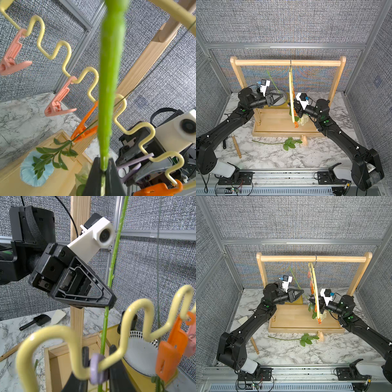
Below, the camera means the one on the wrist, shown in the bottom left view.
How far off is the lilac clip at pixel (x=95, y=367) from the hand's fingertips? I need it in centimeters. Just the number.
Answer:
2.6
